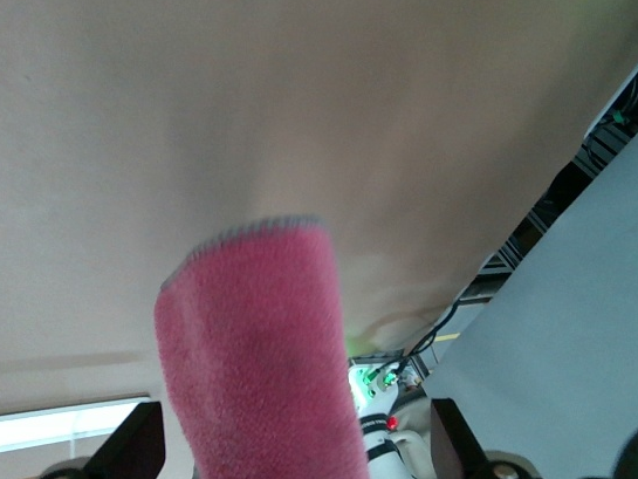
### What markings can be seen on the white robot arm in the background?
Dark bands around it

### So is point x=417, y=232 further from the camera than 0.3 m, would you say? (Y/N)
Y

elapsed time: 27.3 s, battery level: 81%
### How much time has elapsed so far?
The elapsed time is 27.3 s.

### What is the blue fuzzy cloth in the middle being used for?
The fuzzy cloth is pink, not blue.

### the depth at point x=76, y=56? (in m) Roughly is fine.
About 0.38 m

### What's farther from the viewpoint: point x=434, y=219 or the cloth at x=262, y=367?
Point x=434, y=219

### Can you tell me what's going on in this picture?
A fuzzy pink cloth with grey edge stitching is seen up close near two dark gripper fingers, with a pale ceiling-like surface, a bright light panel and a white robot arm with green lights behind it.

